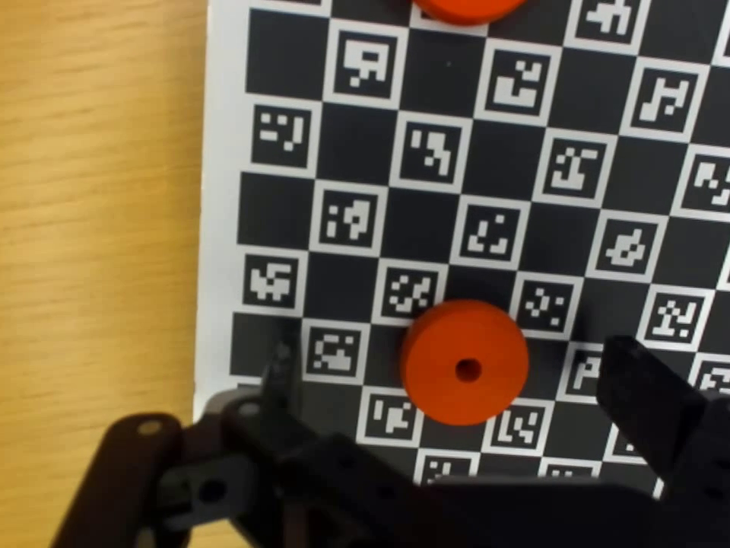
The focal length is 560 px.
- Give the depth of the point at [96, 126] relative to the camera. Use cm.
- roughly 15.7 cm
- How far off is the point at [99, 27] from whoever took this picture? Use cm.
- roughly 15.2 cm
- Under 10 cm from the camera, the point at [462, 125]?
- no
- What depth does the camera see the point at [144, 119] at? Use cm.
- roughly 15.8 cm
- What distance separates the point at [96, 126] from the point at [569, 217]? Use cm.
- roughly 13.6 cm
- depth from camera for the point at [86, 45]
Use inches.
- roughly 6.0 in
